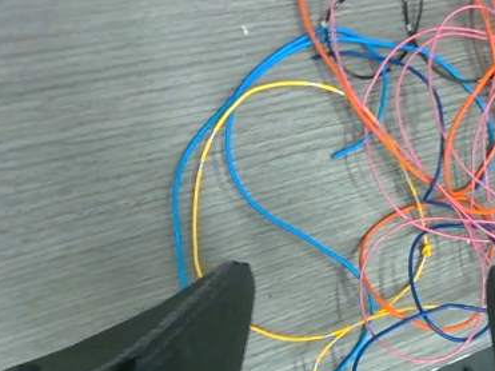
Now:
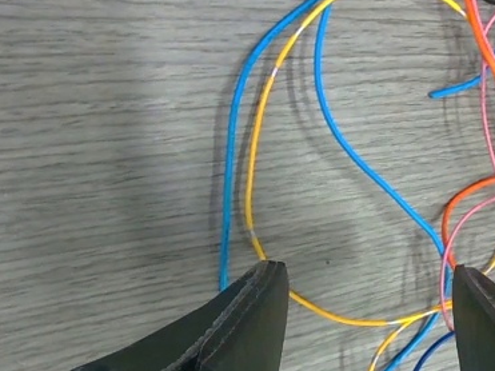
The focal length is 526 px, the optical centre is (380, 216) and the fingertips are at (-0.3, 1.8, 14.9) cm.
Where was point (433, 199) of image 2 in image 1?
[351, 235]
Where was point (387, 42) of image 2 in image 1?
[288, 125]
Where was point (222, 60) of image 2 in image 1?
[163, 165]
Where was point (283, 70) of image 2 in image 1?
[209, 162]
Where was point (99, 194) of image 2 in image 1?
[91, 272]
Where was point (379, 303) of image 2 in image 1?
[320, 322]
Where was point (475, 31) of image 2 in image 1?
[353, 103]
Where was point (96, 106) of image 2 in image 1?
[80, 213]
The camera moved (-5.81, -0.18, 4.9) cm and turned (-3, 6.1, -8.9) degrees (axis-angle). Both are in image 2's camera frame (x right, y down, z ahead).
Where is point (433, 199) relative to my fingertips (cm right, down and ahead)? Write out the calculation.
Same point in image 1: (351, 235)
Lens distortion: small
Without the rotation = (351, 235) rotated by (3, -6.1, 8.9) degrees = (294, 198)
Shift in x = 294 - 433 = -139 px
Pixels from centre = 294 - 380 = -86 px
Depth = (focal length * move right - pixels from centre * move ahead) / shift = (526 * (-5.81) - (-86) * 4.9) / (-139) = (-3056.06 - (-421.4)) / (-139) = -2634.66 / (-139) = 19.0 cm
Right of the camera = (x - centre x) * depth / focal length = (433 - 380) * 19.0 / 526 = 1.9 cm
Down from the camera = (y - centre y) * depth / focal length = (199 - 216) * 19.0 / 526 = -0.6 cm
Offset = (right, down, depth) - fingertips = (1.9, -0.6, 19.0) - (-0.3, 1.8, 14.9) = (2.2, -2.4, 4.1) cm
Would the fingertips close on that exact spot? no
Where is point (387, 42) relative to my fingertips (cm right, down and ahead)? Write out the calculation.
Same point in image 1: (288, 125)
Lens distortion: small
Without the rotation = (288, 125) rotated by (3, -6.1, 8.9) degrees = (246, 76)
Shift in x = 246 - 387 = -141 px
Pixels from centre = 246 - 380 = -134 px
Depth = (focal length * move right - pixels from centre * move ahead) / shift = (526 * (-5.81) - (-134) * 4.9) / (-141) = (-3056.06 - (-656.6)) / (-141) = -2399.46 / (-141) = 17.0 cm
Right of the camera = (x - centre x) * depth / focal length = (387 - 380) * 17.0 / 526 = 0.2 cm
Down from the camera = (y - centre y) * depth / focal length = (42 - 216) * 17.0 / 526 = -5.6 cm
Offset = (right, down, depth) - fingertips = (0.2, -5.6, 17.0) - (-0.3, 1.8, 14.9) = (0.5, -7.4, 2.1) cm
Would the fingertips close on that exact spot? no
